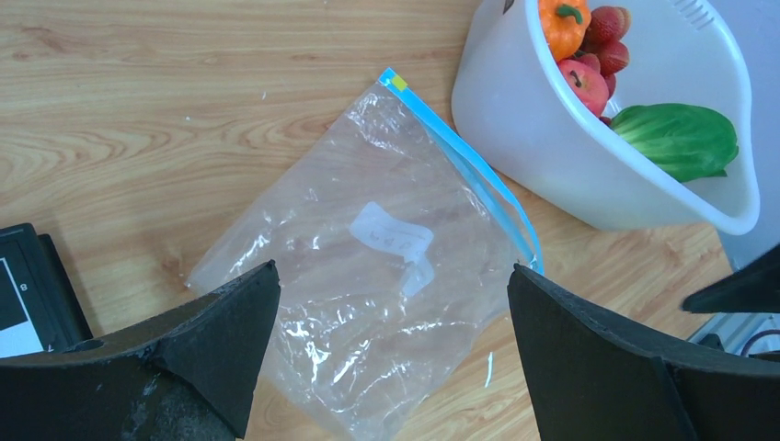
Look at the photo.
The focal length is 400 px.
Turning the image 90 degrees clockwise, in which half would the red apple land, bottom or top? Bottom.
To come at the red apple from its side facing away from the gripper, should you approach it from its right or left, in the camera's view? Right.
Is 'go left' good advice for getting the gripper to the tangerine near column 563, row 20, judging by the camera view? No.
